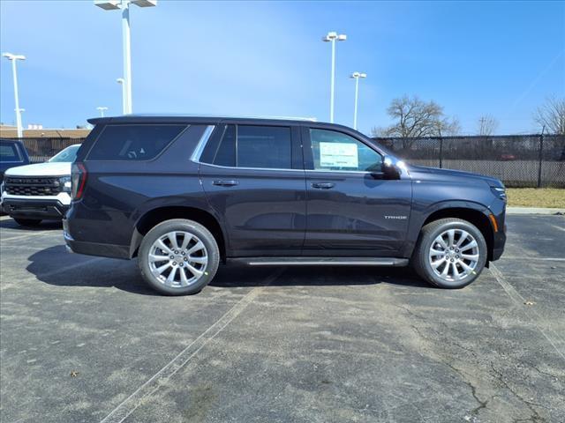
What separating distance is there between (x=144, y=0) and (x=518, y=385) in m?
13.0

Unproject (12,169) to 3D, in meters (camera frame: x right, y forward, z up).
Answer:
(-5.54, 9.17, 0.86)

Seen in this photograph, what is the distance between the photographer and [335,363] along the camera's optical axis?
10.6 ft

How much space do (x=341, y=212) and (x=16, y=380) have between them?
10.5 feet

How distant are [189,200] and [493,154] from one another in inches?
614

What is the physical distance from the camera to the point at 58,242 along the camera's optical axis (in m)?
7.77

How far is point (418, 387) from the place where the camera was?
2.91m

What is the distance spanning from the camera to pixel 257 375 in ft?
10.1

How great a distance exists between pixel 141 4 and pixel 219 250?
414 inches

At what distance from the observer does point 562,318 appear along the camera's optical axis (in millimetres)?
4133

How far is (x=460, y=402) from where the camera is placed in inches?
108

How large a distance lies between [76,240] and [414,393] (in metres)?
3.74

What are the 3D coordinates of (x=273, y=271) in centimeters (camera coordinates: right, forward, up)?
(-12, 580, -78)

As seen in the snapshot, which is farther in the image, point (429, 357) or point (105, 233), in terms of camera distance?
point (105, 233)

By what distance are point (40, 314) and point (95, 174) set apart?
4.89 feet

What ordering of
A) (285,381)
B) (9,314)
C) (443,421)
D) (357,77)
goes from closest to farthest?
(443,421) → (285,381) → (9,314) → (357,77)

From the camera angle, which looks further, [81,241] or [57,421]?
[81,241]

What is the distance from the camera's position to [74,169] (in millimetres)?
4781

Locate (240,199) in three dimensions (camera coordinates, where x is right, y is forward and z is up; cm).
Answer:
(-44, 470, 13)

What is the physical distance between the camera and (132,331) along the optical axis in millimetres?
3859

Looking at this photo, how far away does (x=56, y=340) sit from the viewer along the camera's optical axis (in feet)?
12.1

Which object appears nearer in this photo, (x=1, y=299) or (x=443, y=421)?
(x=443, y=421)

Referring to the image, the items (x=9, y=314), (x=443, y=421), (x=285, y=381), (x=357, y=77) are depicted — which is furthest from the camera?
(x=357, y=77)
